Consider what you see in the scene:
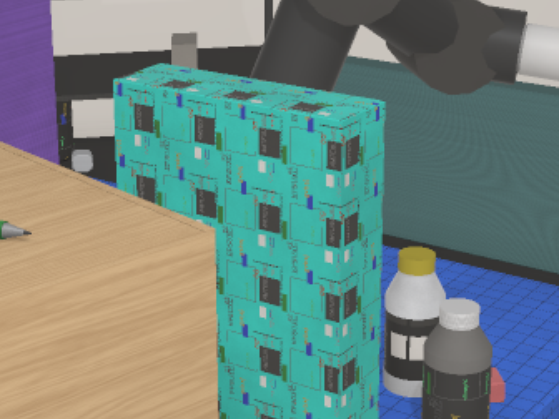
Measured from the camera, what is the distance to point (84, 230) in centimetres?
78.3

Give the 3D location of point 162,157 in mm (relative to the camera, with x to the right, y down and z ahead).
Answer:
(-83, -37, 987)

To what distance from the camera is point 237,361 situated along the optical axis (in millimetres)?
1004

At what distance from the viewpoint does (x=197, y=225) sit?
789 millimetres

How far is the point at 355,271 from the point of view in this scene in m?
0.947

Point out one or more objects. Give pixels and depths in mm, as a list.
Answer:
- bottle (410, 320): 1127 mm
- box (275, 260): 957 mm

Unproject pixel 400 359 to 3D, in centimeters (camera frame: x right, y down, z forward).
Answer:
(9.8, 12.2, 114.2)

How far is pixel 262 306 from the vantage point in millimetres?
976

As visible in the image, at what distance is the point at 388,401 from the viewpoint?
1.143 meters

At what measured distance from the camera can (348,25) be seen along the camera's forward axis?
1100 mm

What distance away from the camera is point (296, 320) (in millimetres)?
962
